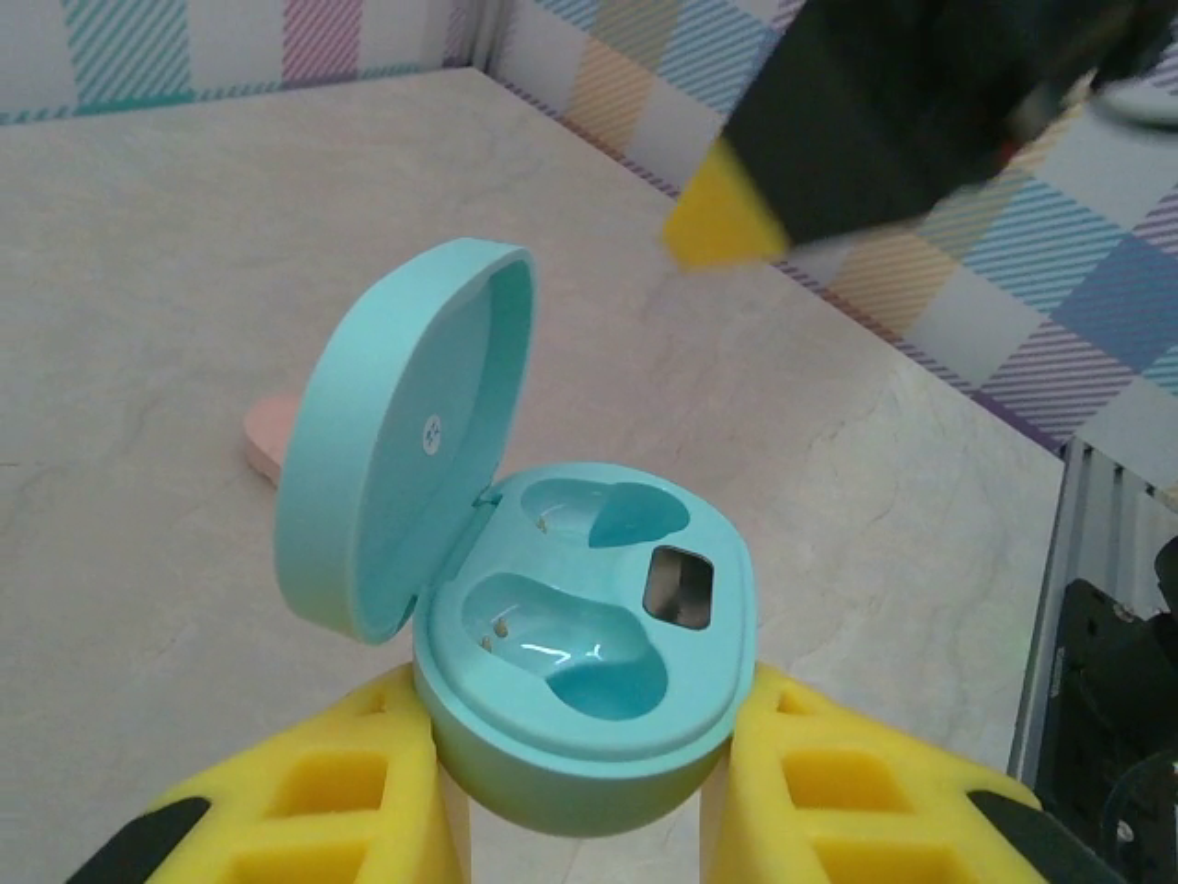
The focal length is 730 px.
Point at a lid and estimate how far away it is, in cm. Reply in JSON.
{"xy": [451, 387], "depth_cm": 9.7}
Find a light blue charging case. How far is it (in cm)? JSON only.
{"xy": [582, 593], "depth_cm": 8.7}
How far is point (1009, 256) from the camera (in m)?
0.628
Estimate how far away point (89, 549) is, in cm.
29.8
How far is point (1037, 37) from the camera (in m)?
0.160
